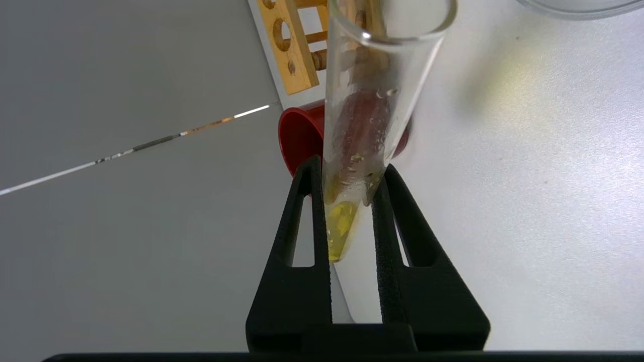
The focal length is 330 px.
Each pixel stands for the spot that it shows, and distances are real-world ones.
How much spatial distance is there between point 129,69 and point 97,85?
0.038 m

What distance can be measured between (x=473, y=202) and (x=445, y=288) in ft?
0.702

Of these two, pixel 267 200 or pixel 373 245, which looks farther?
pixel 267 200

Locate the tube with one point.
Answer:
(375, 110)

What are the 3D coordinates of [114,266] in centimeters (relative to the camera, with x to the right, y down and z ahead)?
(-24.0, 10.3, 37.9)

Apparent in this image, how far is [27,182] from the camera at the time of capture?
33.4 centimetres

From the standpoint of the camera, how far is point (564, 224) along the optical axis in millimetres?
213

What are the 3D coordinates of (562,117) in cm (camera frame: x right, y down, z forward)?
(14.4, -3.6, 19.0)

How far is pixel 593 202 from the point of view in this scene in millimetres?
194

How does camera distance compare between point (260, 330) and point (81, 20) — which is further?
point (81, 20)

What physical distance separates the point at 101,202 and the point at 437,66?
37.7 cm

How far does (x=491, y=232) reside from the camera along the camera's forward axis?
26.2cm

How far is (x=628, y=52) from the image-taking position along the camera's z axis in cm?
15.7

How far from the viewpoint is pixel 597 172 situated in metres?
0.186

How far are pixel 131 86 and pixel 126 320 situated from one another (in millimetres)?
279

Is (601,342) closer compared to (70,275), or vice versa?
(601,342)

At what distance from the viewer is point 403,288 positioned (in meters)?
0.075

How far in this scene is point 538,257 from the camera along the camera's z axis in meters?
0.237
